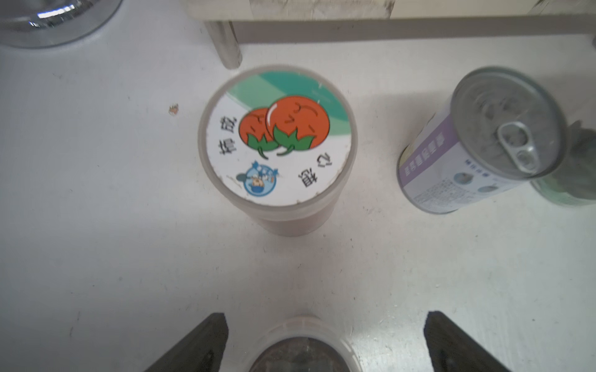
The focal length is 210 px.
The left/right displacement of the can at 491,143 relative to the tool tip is 11 centimetres right.
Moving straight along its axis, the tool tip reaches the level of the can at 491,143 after 6 centimetres.
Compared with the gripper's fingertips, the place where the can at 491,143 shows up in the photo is higher.
